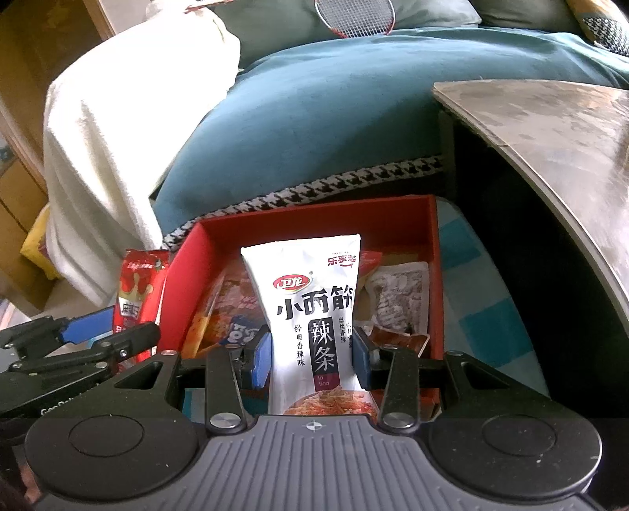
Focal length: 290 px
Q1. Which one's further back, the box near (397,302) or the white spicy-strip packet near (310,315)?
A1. the box

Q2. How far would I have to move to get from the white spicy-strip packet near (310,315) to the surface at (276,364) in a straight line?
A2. 28 mm

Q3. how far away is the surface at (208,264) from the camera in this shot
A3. 362 mm

